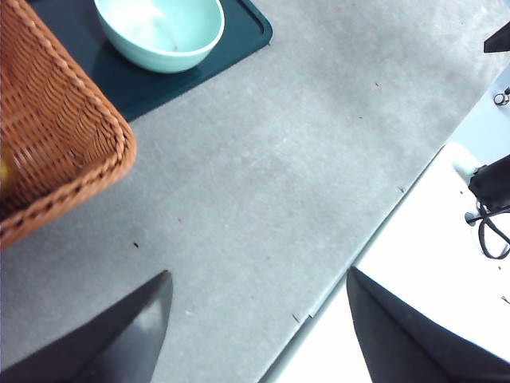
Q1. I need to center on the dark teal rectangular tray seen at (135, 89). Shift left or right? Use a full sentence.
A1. To reach the dark teal rectangular tray, the hand has to go left.

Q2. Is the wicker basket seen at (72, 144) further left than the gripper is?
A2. yes

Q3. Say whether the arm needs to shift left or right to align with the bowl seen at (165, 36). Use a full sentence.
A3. In this image, the bowl sits on the gripper's left.

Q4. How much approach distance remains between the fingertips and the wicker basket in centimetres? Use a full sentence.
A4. The forward distance from the fingertips along the tool axis to the wicker basket is 19.3 cm.

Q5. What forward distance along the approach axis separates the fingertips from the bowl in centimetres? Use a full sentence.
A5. Ignoring sideways offset, the bowl is ahead of the fingertips along the tool axis by 32.9 cm.

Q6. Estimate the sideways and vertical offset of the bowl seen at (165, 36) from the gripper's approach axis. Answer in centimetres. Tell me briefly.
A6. Shift 10.6 cm left and 9.2 cm up.

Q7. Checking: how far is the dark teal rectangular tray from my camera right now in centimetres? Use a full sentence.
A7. The distance from the camera to the dark teal rectangular tray is 36.0 cm.

